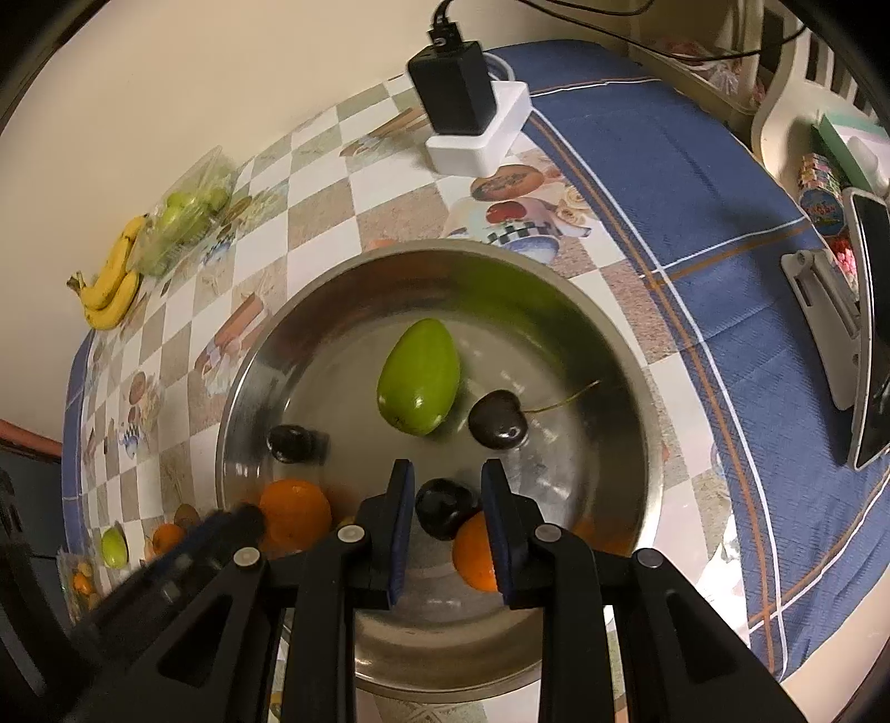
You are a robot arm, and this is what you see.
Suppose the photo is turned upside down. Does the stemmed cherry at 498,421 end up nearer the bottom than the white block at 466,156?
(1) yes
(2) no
2
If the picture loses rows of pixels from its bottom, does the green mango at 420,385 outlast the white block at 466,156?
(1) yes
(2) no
2
